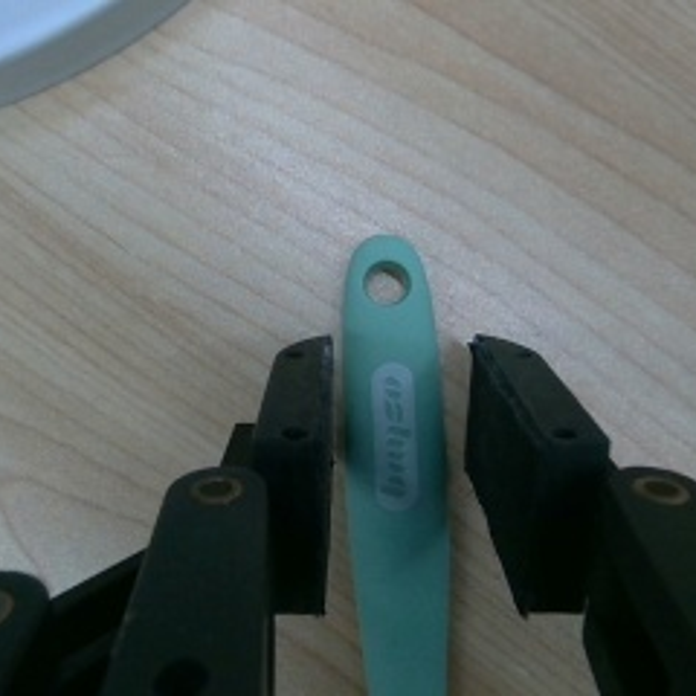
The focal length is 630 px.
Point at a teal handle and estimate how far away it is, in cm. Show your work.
Pixel: (390, 358)
Opposite edges: (348, 468), (443, 464)
Size in pixels = √((443 − 348)² + (468 − 464)²) = 95 px
Actual size ≈ 1.4 cm
Depth = focal length × actual size / size in pixels = 630 × 1.4 / 95 = 9.3 cm
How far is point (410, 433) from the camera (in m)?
0.091
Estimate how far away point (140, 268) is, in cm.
11.7
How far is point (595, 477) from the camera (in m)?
0.070
